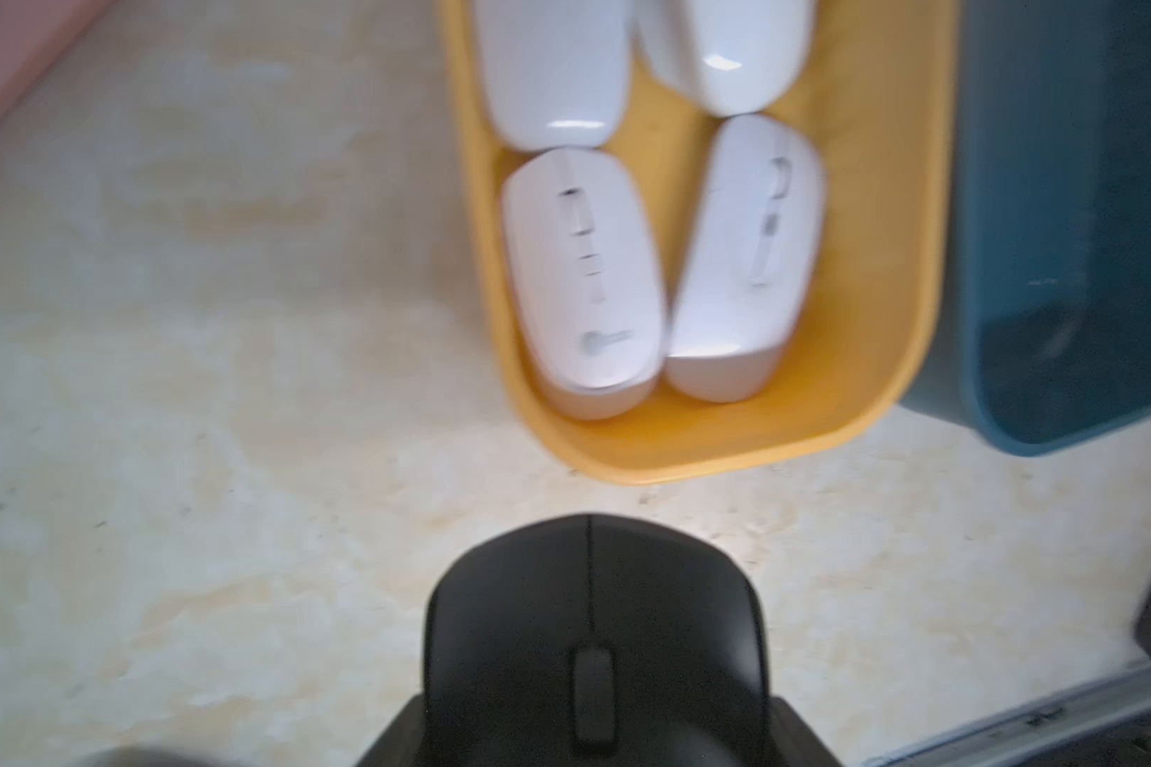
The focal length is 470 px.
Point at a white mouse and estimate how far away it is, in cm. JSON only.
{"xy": [588, 285], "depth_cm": 17.6}
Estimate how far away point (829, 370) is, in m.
0.201
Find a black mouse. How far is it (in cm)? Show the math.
Location: (597, 670)
Edge pixels: (423, 676), (767, 676)
Apparent size = 767 - 423 = 344 px
Real size ~ 5.5 cm
Depth = focal length * real size / apparent size = 470 * 5.5 / 344 = 7.5 cm
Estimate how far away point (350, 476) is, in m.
0.201
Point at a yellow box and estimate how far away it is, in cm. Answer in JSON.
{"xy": [870, 97], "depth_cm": 17.6}
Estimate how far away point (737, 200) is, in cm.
18.7
